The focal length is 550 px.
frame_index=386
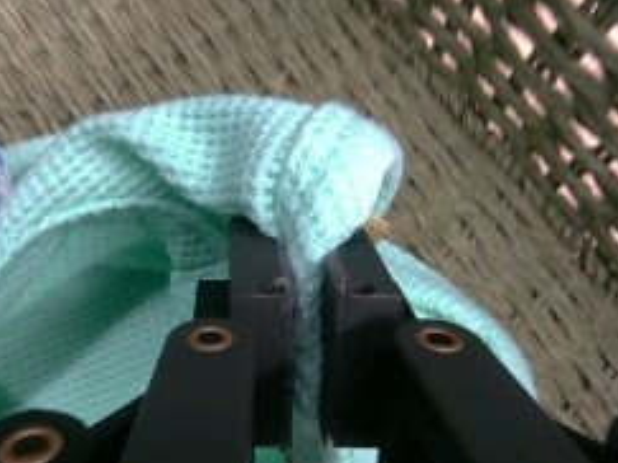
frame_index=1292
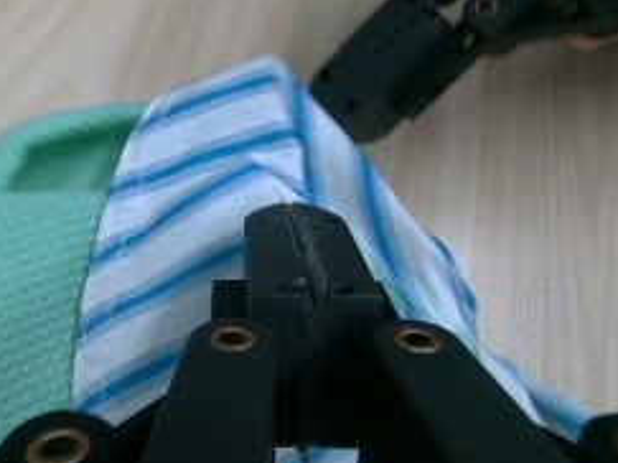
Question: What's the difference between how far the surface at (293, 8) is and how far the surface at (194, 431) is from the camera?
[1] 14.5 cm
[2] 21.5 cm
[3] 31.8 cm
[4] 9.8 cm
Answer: 1

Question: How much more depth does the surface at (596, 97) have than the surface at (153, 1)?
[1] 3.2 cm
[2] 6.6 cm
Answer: 1

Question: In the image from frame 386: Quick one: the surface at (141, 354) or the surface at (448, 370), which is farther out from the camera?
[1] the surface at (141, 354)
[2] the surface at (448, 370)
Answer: 1

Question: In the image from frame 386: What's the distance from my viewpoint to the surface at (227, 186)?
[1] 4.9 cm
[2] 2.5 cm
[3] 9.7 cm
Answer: 3

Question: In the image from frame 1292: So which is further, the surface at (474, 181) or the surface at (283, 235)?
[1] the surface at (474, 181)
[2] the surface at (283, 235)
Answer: 1

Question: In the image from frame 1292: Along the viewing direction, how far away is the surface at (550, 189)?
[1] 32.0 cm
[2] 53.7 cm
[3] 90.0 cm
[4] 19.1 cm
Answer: 4

